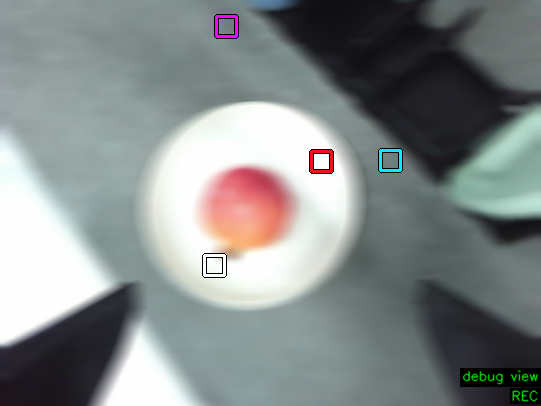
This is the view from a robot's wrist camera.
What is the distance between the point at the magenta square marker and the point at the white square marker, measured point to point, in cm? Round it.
27 cm
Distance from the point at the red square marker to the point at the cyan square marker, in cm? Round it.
7 cm
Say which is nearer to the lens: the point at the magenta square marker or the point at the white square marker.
The point at the white square marker
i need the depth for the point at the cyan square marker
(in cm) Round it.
39 cm
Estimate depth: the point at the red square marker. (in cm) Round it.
38 cm
